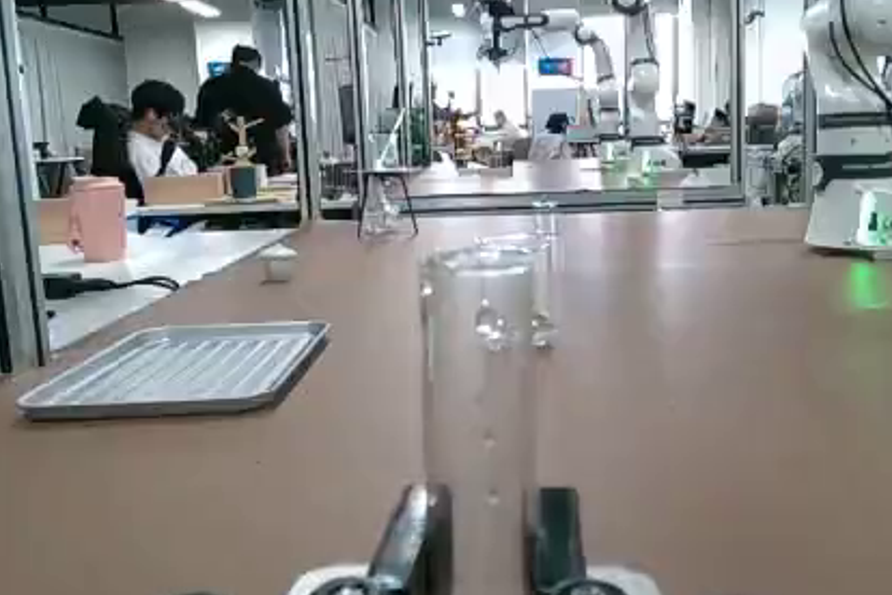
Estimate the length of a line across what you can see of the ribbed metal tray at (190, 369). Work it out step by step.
True size ≈ 20.7 cm
Edge pixels: (58, 375), (310, 365)
Size in the image = sqrt((310 - 58)^2 + (375 - 365)^2) = 252 px
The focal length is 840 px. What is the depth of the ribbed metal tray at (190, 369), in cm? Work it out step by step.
Depth = focal length * true size / size in the image = 840 * 20.7 / 252 = 69.0 cm
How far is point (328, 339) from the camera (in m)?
0.838
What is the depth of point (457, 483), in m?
0.137
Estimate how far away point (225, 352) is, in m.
0.776
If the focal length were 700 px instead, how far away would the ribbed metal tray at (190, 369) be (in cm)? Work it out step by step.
Depth = focal length * true size / size in the image = 700 * 20.7 / 252 = 57.5 cm
